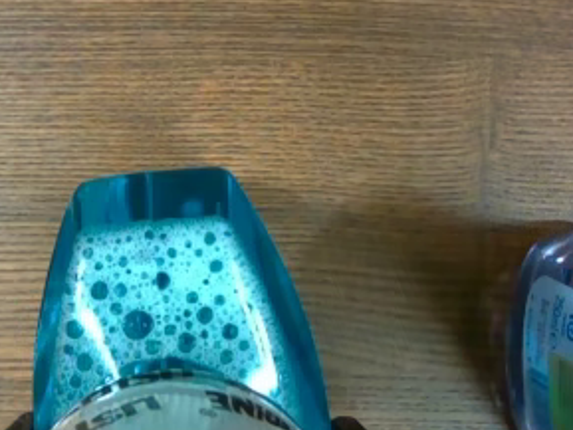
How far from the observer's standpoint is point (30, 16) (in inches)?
7.82

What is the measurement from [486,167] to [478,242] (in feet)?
0.081

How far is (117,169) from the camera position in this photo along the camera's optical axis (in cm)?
20.5

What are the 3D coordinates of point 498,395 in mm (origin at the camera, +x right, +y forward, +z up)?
(69, 223, -59)

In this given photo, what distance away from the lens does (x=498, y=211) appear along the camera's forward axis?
0.221 meters

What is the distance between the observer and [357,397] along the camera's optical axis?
0.713 ft

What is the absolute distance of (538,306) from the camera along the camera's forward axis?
20.0 cm

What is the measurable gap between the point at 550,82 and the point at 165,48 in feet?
0.411

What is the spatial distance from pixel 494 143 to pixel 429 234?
0.119 feet

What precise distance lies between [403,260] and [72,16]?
13.4 centimetres

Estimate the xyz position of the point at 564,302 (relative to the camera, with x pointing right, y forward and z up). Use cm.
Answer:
(7.4, 18.7, -2.4)

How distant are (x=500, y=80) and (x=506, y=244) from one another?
2.11 inches

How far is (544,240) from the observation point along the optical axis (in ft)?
0.724

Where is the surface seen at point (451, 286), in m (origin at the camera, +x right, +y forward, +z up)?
(0.053, 0.220, -0.023)

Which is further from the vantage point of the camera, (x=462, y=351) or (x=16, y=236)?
(x=462, y=351)

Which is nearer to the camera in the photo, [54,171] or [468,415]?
[54,171]

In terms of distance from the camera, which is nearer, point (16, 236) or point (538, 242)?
point (16, 236)

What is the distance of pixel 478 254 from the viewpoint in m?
0.220

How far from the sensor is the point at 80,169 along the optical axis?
0.203 meters

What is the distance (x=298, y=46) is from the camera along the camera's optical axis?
0.210 meters

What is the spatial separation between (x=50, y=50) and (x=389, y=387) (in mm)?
157
